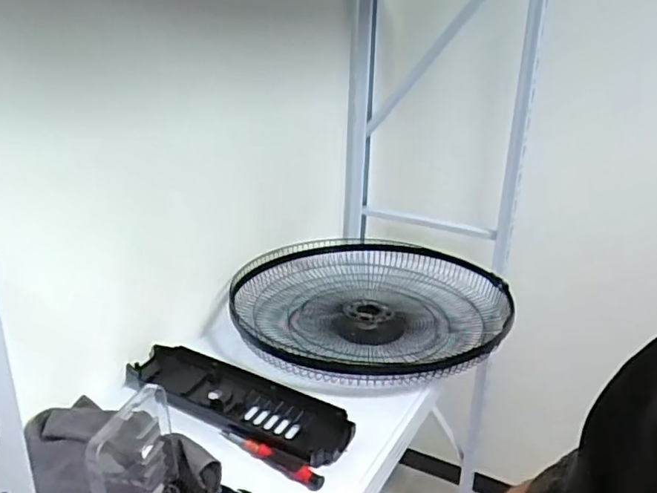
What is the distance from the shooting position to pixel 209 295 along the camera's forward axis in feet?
5.433

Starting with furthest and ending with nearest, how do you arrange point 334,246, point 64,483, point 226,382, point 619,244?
1. point 619,244
2. point 334,246
3. point 226,382
4. point 64,483

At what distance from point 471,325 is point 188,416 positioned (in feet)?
1.668

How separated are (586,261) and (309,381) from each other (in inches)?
32.42

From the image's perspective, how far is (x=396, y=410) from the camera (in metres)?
0.833

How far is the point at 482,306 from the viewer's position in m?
1.058

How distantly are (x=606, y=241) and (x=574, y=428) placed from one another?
470 millimetres

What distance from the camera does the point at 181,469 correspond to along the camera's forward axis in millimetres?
634

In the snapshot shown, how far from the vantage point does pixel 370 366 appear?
2.574ft

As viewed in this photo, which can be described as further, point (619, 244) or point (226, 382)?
point (619, 244)

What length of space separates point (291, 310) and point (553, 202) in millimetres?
676

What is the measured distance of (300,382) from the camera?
835 millimetres

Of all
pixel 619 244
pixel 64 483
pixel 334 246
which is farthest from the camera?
pixel 619 244

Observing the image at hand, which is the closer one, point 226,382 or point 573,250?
point 226,382

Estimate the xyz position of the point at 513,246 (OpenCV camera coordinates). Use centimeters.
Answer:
(40.9, -0.1, 122.6)

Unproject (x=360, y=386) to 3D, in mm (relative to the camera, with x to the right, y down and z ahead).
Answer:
(46, 203, 811)

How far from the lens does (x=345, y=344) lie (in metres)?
0.920

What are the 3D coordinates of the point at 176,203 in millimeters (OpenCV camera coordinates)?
(-354, -101, 1323)

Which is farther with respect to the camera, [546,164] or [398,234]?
[398,234]

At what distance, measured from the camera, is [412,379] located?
2.705ft

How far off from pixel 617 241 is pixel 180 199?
3.422ft

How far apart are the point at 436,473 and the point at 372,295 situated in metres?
1.009

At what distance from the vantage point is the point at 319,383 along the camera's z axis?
823 mm
